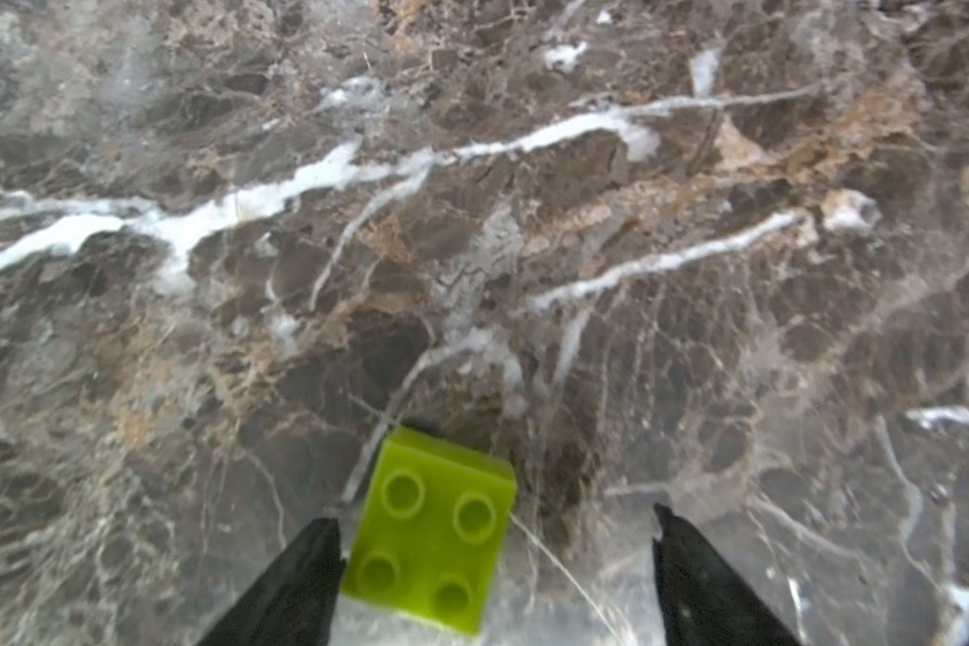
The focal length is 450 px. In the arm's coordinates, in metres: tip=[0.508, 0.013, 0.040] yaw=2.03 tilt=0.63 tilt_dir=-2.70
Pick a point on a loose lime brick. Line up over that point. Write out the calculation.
Loose lime brick: pixel (431, 550)
Going straight down, the gripper lands at: (496, 531)
Gap right in the picture ~ -0.014 m
Gap up in the picture ~ -0.004 m
Picture right, in the arm's axes = (cos(yaw), sin(yaw)) = (cos(2.03), sin(2.03)) = (-0.443, 0.896)
Picture up, in the arm's axes = (-sin(yaw), cos(yaw)) = (-0.896, -0.443)
Move = gap right * picture right + gap up * picture up = -0.014 * (-0.443, 0.896) + (-0.004) * (-0.896, -0.443) = (0.010, -0.011) m
New position = tip + move = (0.508, 0.013) + (0.010, -0.011) = (0.518, 0.002) m
Length of the move = sqrt(0.010**2 + (-0.011)**2) = 0.015 m
Already lined up (within 0.02 m)? 0.015 < 0.02, so yes
